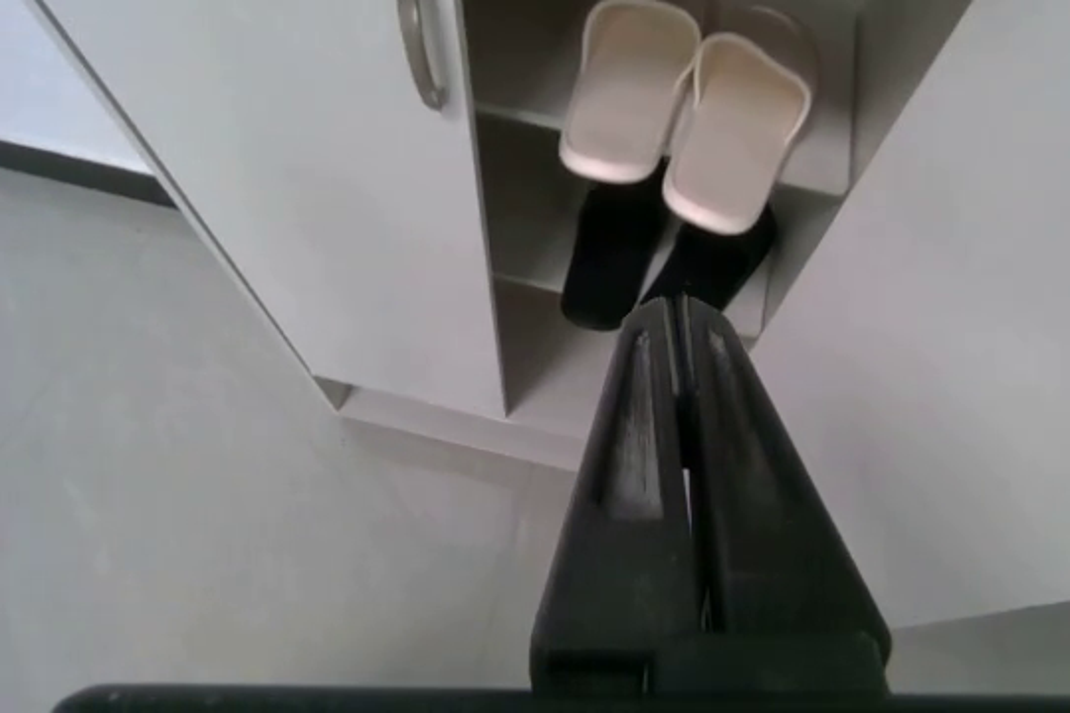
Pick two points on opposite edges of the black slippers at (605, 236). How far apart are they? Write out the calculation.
True size ≈ 9.2 cm
Endpoints: (578, 226), (653, 256)
Size in pixels = √((653 - 578)² + (256 - 226)²) = 81 px
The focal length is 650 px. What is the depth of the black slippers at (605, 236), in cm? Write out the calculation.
Distance = focal length × true size / size in pixels = 650 × 9.2 / 81 = 73.8 cm
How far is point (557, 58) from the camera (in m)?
0.567
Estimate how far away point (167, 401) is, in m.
0.987
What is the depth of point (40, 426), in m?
0.951
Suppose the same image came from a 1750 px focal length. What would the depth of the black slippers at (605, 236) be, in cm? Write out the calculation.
Distance = focal length × true size / size in pixels = 1750 × 9.2 / 81 = 198.8 cm
